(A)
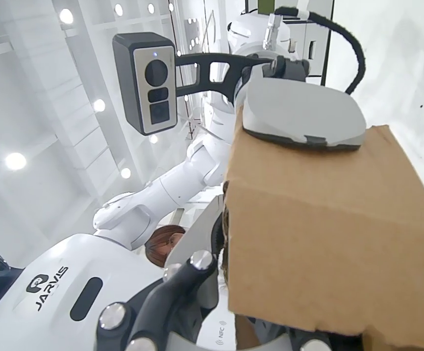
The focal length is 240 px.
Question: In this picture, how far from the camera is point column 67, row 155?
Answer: roughly 432 cm

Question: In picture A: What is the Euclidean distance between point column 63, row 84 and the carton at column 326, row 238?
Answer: roughly 490 cm

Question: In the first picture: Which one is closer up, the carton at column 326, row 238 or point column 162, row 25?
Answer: the carton at column 326, row 238

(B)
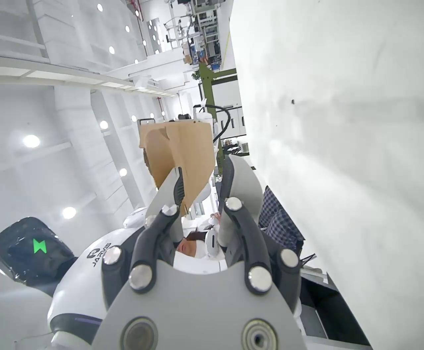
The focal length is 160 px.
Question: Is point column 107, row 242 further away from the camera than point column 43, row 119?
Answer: no

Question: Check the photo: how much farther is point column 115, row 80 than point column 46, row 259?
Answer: roughly 384 cm

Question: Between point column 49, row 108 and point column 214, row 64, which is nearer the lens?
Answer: point column 49, row 108

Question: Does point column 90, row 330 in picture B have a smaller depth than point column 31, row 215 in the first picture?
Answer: yes

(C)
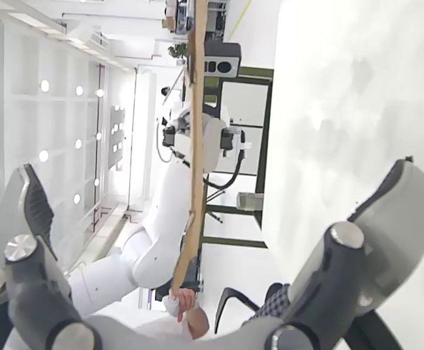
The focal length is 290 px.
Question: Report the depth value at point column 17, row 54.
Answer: roughly 435 cm

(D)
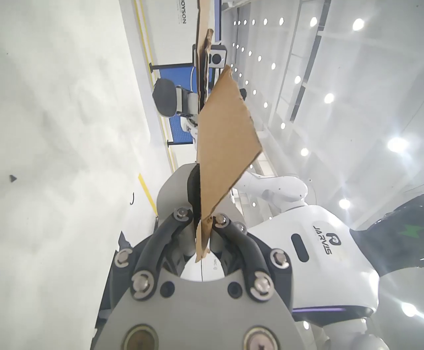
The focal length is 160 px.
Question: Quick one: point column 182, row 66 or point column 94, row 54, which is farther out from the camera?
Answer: point column 182, row 66

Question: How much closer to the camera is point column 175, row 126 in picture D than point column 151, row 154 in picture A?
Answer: 238 cm

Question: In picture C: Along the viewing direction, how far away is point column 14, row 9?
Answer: roughly 374 cm

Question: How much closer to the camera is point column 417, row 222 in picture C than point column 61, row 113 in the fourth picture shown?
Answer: 15 cm

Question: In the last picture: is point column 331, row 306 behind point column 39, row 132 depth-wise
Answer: yes

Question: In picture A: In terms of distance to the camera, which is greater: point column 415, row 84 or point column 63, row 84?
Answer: point column 63, row 84

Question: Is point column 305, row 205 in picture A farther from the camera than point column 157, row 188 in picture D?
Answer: no

